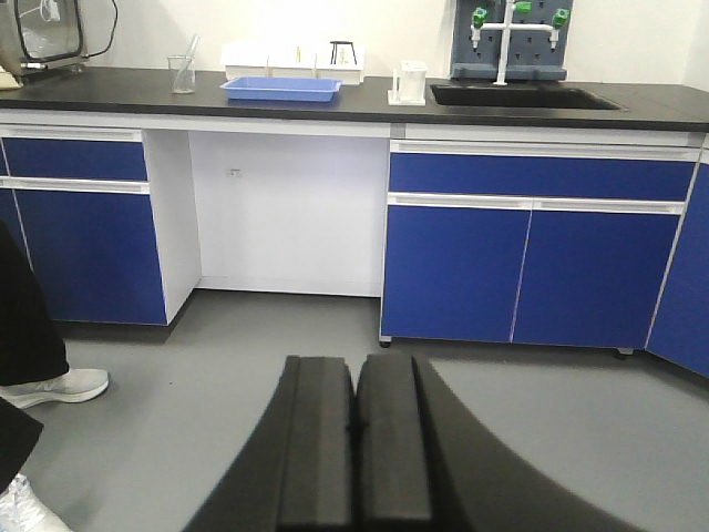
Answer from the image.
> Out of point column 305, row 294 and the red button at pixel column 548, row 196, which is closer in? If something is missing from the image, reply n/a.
n/a
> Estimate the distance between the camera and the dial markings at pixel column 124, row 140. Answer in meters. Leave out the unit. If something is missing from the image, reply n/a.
n/a
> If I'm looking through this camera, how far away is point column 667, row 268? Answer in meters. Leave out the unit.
1.53
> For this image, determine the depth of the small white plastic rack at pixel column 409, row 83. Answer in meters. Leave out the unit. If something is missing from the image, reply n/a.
1.48
